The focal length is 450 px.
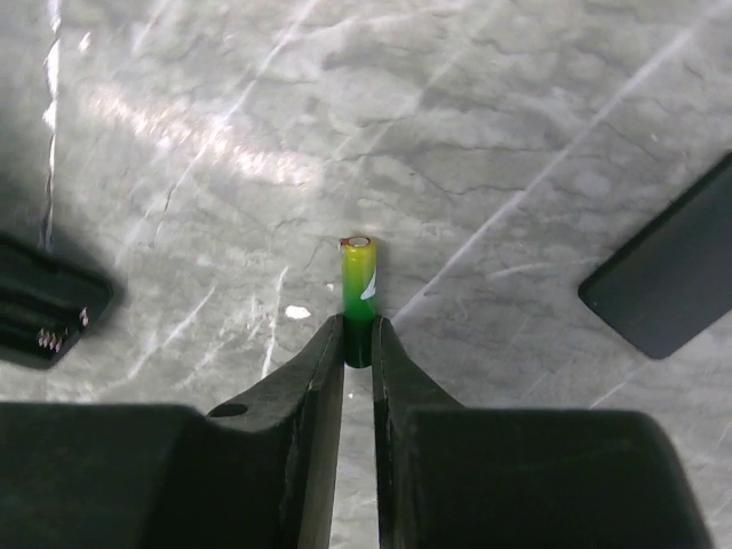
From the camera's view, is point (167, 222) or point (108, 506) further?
point (167, 222)

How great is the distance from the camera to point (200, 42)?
119 mm

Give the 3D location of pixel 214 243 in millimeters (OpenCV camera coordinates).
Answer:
(-51, -9, 142)

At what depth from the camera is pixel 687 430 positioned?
0.525ft

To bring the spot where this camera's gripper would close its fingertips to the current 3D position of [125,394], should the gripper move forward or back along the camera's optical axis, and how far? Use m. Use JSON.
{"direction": "forward", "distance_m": 0.022}

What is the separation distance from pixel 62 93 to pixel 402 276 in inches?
4.39

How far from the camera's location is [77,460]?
0.104 feet

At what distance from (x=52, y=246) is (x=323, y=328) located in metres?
0.096

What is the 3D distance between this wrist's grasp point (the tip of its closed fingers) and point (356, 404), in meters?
0.034

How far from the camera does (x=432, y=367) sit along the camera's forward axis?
0.512 feet

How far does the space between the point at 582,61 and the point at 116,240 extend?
147 mm

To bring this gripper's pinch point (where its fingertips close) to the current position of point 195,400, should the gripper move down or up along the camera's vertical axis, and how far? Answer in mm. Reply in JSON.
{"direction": "down", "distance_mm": 30}

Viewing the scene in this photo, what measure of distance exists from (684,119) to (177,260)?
153 mm

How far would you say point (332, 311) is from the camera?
0.492ft

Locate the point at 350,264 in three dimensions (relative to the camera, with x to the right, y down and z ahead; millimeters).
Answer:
(-7, -2, 132)

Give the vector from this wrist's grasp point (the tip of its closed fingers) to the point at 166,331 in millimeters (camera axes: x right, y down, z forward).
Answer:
(-68, 2, 9)

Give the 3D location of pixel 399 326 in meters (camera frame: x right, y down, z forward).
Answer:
(0.008, 0.018, 0.150)

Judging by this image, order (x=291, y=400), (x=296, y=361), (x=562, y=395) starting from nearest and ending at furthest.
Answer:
(x=291, y=400)
(x=296, y=361)
(x=562, y=395)

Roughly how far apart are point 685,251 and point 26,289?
0.195 m

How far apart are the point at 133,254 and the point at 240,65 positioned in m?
0.071

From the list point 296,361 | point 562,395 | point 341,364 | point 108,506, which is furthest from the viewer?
point 562,395

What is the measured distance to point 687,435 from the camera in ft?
0.527

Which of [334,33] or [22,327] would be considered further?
[22,327]

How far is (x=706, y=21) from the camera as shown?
10.9cm

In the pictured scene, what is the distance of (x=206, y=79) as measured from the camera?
0.401 feet

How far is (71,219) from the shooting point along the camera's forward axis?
0.468 ft
